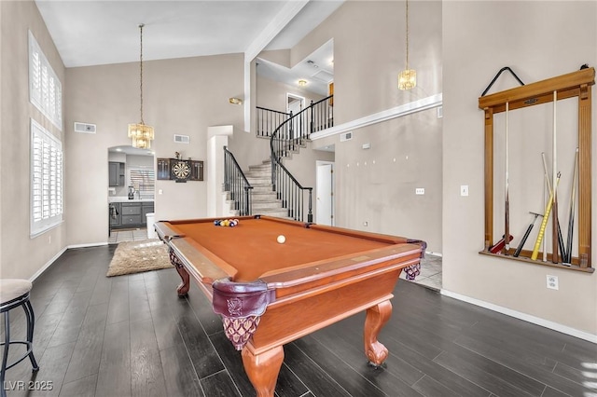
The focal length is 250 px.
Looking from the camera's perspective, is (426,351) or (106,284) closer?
(426,351)

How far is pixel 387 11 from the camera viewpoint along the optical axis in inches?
215

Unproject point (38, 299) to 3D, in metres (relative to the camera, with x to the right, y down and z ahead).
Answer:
(-2.90, 1.13, 2.82)

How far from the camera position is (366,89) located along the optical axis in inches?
234

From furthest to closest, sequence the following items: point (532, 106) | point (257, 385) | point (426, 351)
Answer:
point (532, 106) → point (426, 351) → point (257, 385)

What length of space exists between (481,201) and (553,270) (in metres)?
0.81

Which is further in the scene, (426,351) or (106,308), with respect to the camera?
(106,308)

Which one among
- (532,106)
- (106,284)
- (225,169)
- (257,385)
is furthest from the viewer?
(225,169)

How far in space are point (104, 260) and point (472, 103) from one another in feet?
19.6

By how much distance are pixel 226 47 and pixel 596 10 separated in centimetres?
690

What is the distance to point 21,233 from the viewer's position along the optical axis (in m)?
3.17

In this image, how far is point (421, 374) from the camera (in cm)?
166

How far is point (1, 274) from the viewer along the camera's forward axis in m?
2.64

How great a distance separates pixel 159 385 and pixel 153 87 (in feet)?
21.9

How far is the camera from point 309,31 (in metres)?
7.73

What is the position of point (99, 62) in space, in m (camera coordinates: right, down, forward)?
(-4.39, -2.99, 5.57)

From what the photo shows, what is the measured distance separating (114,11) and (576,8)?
593 cm

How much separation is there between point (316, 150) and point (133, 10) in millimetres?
5061

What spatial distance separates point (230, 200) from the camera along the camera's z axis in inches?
224

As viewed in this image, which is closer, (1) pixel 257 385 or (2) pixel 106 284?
(1) pixel 257 385

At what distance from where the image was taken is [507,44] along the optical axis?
8.16ft

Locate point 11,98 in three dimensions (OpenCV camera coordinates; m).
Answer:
(-3.26, -1.14, 2.87)

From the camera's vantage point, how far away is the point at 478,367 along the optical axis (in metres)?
1.72
